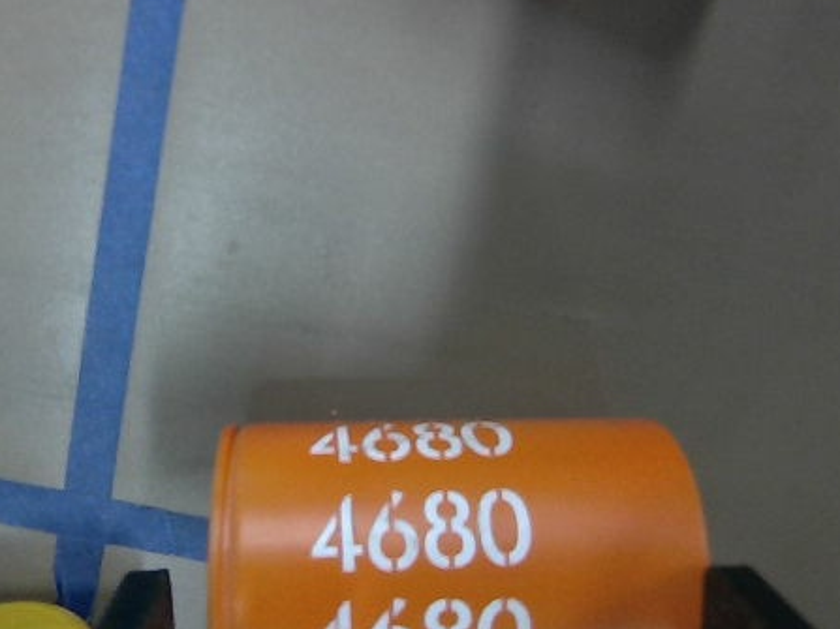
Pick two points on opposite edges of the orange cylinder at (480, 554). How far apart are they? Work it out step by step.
Real size ~ 7.9 cm
Edge pixels: (209, 560), (707, 549)
Apparent size = sqrt((707 - 209)**2 + (560 - 549)**2) = 498 px
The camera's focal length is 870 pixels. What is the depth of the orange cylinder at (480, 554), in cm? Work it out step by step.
Distance = focal length * real size / apparent size = 870 * 7.9 / 498 = 13.8 cm
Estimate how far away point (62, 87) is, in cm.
16.9
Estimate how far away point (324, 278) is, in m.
0.176
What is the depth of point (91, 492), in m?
0.183
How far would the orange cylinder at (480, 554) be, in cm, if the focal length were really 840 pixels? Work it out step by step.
Distance = focal length * real size / apparent size = 840 * 7.9 / 498 = 13.3 cm
